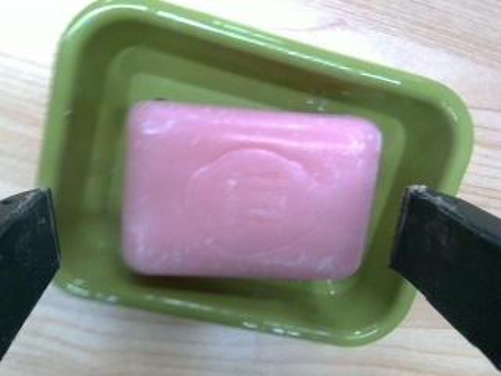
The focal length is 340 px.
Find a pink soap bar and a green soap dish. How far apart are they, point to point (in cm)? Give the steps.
Pink soap bar: pixel (249, 191), depth ~ 9.6 cm
Green soap dish: pixel (147, 50), depth ~ 11.1 cm
Offset across the image ~ 5.5 cm
Depth offset = 11.1 - 9.6 = 1.5 cm
Distance = sqrt(offset across the image**2 + depth offset**2) = sqrt(5.5**2 + 1.5**2) = 5.7 cm
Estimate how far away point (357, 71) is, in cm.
9.5
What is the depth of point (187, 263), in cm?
9.9
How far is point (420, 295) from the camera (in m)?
0.155
